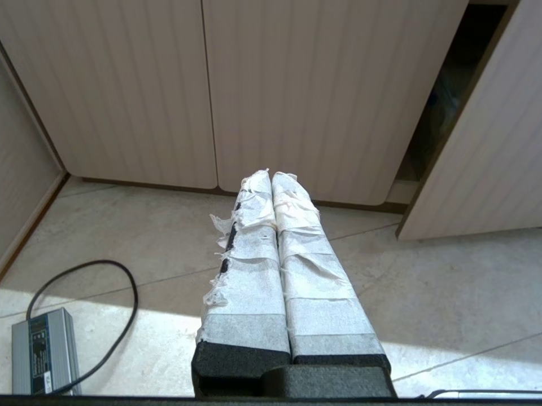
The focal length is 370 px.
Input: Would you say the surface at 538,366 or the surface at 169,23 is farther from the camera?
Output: The surface at 538,366
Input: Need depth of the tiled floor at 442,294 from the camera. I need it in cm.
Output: Roughly 86.9 centimetres
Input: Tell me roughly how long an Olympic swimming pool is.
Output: 50 metres
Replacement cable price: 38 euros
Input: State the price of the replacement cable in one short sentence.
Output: The replacement cable costs 38 euros.
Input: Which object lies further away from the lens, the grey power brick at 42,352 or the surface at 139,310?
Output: The surface at 139,310
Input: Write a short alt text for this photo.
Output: A robot gripper with white-wrapped fingers points across a sunlit tiled floor towards wooden cabinet doors.
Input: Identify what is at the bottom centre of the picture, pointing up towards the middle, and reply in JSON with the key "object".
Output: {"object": "gripper fingers wrapped in tape"}
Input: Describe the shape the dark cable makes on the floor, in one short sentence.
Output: The cable curves round in an open loop.
